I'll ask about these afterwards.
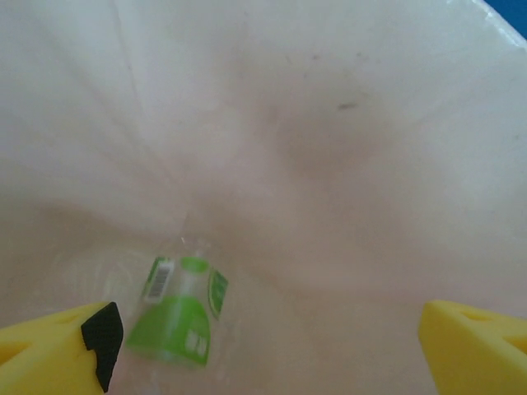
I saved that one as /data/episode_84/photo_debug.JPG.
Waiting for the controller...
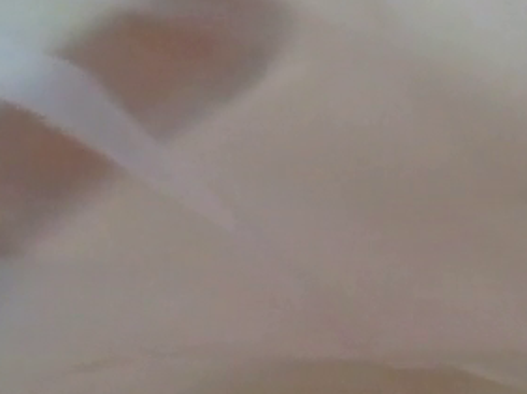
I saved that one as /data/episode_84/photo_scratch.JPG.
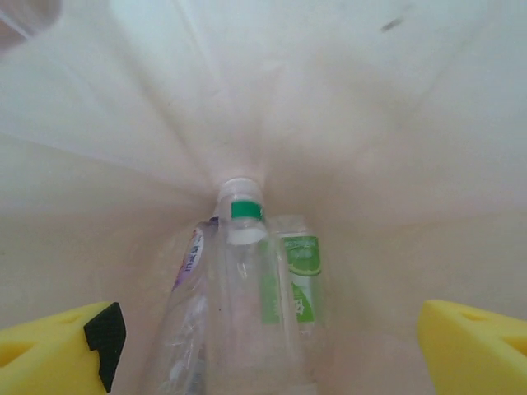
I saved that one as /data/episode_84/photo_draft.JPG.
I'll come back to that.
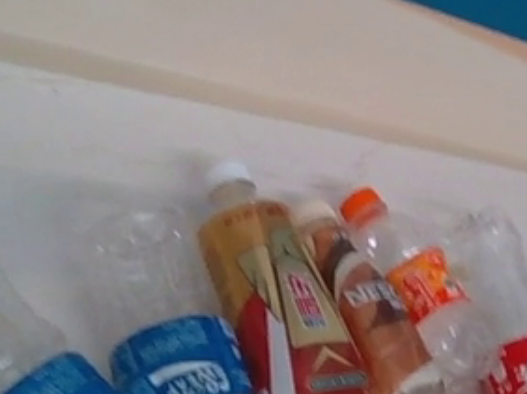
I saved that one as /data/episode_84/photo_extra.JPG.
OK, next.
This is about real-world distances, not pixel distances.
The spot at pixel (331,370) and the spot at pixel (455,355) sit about 10.5 cm from each other.
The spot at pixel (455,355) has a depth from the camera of 44.3 cm.
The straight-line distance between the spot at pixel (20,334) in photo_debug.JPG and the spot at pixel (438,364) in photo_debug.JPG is 10.3 cm.
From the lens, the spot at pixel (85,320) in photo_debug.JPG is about 7.9 cm away.
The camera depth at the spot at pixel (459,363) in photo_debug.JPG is 7.5 cm.
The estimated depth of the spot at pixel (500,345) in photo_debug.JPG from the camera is 6.4 cm.
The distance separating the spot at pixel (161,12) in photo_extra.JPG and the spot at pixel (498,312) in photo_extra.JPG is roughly 31.1 cm.
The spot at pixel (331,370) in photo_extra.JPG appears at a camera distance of 38.0 cm.
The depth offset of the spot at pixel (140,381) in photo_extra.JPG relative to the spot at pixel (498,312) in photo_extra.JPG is -14.6 cm.
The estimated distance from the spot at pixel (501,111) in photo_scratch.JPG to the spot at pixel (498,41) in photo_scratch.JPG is 1.9 cm.
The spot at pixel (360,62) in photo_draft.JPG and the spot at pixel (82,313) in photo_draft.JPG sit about 12.9 cm from each other.
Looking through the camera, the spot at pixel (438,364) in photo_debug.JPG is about 8.4 cm away.
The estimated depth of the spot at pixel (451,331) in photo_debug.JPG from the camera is 7.8 cm.
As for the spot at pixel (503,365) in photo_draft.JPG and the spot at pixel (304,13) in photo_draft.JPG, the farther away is the spot at pixel (304,13) in photo_draft.JPG.
